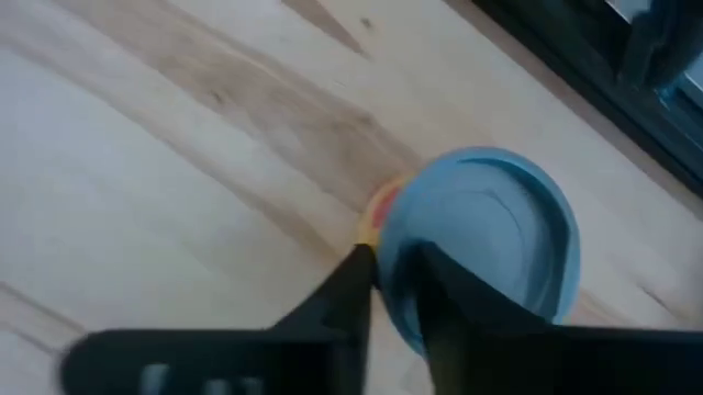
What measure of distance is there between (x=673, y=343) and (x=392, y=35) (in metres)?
0.117

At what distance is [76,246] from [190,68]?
0.214 feet

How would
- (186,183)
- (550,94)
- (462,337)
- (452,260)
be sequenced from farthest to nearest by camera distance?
(550,94) > (186,183) > (452,260) > (462,337)

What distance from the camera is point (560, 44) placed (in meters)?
0.128

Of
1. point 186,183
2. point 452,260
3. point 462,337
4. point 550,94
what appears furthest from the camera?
point 550,94

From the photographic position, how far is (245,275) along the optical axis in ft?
0.379

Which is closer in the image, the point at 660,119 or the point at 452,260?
the point at 452,260

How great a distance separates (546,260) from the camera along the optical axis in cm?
10.6

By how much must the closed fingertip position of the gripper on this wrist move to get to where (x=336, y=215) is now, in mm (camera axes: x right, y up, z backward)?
(-17, 13, -12)

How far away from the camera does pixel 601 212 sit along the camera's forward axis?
14.1 cm

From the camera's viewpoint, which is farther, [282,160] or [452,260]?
[282,160]

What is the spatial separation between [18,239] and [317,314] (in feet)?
0.338

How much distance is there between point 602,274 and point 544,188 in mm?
67

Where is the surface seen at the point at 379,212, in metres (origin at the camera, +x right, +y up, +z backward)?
(0.008, -0.004, -0.121)

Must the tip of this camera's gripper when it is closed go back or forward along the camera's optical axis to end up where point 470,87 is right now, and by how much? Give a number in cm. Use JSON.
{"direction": "forward", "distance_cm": 2.2}

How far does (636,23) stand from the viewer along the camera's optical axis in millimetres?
121

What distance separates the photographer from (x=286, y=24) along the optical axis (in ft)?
0.390

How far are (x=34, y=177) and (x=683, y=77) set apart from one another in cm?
21.6

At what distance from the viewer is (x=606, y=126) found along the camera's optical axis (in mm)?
141

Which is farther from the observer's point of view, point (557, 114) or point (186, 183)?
point (557, 114)

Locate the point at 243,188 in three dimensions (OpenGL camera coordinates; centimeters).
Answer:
(-3.7, 0.4, -11.6)

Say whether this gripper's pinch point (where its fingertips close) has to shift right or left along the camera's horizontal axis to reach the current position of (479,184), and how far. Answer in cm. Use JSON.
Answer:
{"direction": "right", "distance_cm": 2.4}

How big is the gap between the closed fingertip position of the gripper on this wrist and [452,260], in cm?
2.3

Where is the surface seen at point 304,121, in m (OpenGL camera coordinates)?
(-0.017, 0.026, -0.119)

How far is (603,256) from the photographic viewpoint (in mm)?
141

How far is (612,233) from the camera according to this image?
141mm

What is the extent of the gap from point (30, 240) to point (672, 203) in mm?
233
